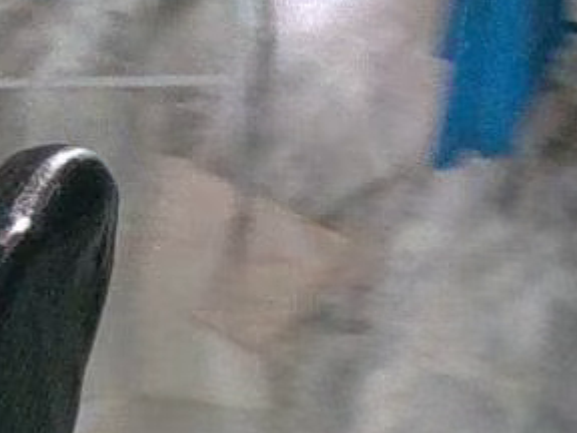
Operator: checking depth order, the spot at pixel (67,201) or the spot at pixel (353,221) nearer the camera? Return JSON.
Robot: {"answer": "spot at pixel (67,201)"}
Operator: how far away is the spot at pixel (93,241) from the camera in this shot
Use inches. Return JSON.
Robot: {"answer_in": 4}
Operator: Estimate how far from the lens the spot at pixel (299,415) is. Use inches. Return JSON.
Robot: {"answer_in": 37}
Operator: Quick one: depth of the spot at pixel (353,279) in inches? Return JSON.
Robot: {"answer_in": 41}
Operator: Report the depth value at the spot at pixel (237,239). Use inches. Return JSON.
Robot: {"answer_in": 44}
